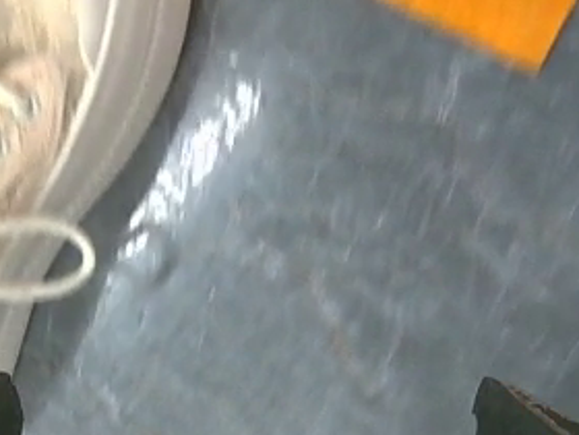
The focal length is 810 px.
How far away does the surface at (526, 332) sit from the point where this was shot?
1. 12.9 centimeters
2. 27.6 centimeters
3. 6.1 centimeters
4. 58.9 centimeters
2. 27.6 centimeters
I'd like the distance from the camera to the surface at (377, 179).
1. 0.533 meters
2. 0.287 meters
2. 0.287 meters
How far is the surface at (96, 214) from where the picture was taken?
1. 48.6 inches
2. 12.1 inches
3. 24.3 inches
2. 12.1 inches
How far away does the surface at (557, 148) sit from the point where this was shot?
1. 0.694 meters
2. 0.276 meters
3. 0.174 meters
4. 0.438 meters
2. 0.276 meters
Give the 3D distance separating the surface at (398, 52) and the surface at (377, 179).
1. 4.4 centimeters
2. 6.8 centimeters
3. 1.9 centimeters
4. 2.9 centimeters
1. 4.4 centimeters
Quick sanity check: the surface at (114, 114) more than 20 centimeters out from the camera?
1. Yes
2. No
1. Yes
